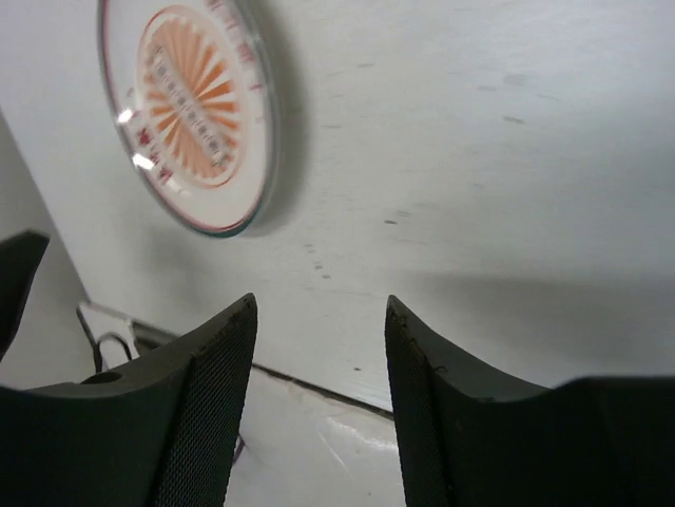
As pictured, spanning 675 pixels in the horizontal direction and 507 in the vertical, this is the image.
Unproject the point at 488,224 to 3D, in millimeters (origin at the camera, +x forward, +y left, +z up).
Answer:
(186, -68, 16)

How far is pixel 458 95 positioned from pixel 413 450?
5.55 inches

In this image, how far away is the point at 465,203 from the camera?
0.622ft

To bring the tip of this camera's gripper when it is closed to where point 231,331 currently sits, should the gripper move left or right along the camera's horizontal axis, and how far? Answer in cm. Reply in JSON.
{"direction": "left", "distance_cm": 2.2}

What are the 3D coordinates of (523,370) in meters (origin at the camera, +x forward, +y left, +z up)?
(0.206, -0.093, -0.055)

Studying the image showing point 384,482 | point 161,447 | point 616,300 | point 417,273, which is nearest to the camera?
point 161,447

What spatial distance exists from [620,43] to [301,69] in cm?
14.2

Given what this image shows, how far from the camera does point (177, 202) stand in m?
0.330

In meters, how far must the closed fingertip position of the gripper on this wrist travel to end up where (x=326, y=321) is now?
0.144

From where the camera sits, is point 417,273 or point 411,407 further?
point 417,273

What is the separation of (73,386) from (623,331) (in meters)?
0.191

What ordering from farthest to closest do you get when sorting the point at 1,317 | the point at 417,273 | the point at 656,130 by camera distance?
1. the point at 1,317
2. the point at 417,273
3. the point at 656,130

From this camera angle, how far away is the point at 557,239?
17.0 centimetres

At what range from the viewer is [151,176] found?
341mm

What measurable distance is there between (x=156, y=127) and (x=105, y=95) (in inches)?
2.53

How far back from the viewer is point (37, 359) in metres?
0.700

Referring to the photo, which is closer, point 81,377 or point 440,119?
point 440,119

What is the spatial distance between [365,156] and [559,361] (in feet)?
0.449

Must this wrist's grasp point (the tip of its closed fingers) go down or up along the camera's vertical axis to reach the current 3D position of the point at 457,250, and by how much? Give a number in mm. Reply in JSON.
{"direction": "up", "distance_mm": 21}

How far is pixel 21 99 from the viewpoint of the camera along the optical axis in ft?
1.574

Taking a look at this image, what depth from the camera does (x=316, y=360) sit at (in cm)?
31.9

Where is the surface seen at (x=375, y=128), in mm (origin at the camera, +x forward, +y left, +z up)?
(203, -19, 64)

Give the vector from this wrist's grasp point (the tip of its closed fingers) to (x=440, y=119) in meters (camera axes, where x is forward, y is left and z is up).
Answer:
(0.031, -0.051, 0.078)

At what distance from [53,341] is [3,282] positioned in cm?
54.4

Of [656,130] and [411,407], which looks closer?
[411,407]

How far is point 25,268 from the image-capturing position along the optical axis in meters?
0.277

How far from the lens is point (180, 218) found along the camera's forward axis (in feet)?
1.078
